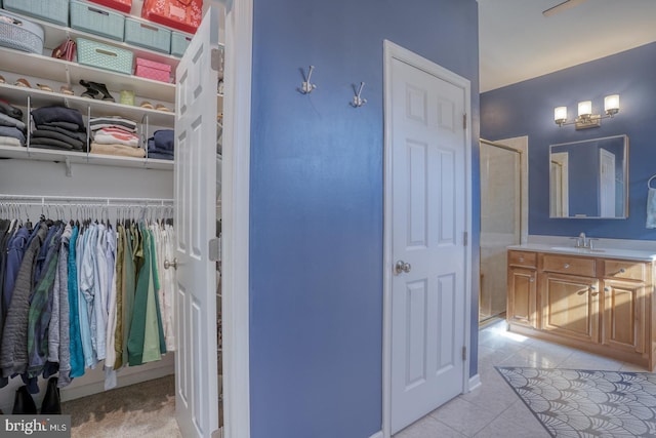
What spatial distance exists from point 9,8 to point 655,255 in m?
4.56

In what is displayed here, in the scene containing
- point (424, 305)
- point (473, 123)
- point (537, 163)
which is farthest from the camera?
point (537, 163)

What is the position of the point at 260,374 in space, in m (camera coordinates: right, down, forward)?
(-0.27, 0.63, 1.33)

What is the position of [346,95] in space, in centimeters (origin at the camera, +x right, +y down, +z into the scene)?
(9, -60, 159)

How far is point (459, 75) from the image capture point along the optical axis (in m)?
2.20

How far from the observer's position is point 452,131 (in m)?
2.14

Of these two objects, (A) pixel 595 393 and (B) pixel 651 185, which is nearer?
(A) pixel 595 393

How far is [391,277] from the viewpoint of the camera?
1766mm

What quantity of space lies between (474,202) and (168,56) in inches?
90.3

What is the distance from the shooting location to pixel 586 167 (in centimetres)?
330

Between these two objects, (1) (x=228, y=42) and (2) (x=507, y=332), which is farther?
(2) (x=507, y=332)

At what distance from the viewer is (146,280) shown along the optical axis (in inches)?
77.3

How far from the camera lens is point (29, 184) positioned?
6.58 feet

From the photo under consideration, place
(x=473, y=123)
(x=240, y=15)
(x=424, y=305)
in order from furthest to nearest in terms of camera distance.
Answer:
(x=473, y=123) → (x=424, y=305) → (x=240, y=15)

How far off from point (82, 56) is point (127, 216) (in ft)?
3.29

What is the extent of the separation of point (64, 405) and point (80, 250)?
3.58ft

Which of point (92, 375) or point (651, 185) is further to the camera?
point (651, 185)

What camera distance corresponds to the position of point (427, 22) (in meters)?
1.99

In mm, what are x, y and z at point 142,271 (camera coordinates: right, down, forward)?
(-1109, 313, 1964)

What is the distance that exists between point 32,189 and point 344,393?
2.20 metres

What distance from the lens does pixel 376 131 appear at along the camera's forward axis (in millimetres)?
1712

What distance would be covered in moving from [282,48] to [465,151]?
144 cm

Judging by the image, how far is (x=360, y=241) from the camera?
5.43ft
